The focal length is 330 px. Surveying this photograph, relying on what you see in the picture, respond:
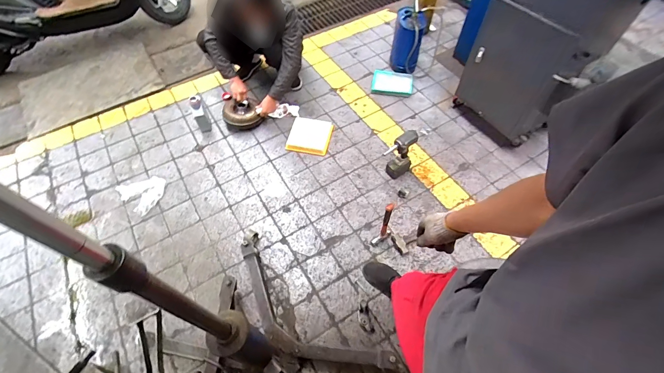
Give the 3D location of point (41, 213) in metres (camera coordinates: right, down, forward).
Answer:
(-0.286, 0.027, 0.321)

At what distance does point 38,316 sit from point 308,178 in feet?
4.368

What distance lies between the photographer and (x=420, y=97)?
207.8 cm

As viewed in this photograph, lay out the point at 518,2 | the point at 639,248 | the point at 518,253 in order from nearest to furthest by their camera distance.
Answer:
the point at 639,248
the point at 518,253
the point at 518,2

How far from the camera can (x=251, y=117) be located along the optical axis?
6.266ft

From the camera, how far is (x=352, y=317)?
1.365 m

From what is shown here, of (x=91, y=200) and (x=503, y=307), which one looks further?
(x=91, y=200)

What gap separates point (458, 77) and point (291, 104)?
44.15 inches

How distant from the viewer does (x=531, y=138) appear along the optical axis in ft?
5.801

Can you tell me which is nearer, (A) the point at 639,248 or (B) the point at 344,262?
(A) the point at 639,248

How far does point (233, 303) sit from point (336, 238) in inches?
21.16

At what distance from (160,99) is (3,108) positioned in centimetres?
96.0

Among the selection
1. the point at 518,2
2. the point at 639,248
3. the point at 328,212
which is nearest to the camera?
the point at 639,248

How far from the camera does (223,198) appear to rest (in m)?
1.706

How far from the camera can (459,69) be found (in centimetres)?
215.9

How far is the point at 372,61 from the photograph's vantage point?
2.265m

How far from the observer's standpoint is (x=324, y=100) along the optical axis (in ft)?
6.805

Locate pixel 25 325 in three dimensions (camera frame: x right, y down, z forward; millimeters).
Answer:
(-1294, 589, 1378)

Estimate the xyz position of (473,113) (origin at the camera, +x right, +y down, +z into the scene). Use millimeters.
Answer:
(832, -428, 1913)

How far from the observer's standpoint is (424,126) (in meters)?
1.957

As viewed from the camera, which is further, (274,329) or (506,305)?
(274,329)

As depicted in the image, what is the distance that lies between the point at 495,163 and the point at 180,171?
5.651 ft

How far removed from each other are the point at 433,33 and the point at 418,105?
0.781 metres
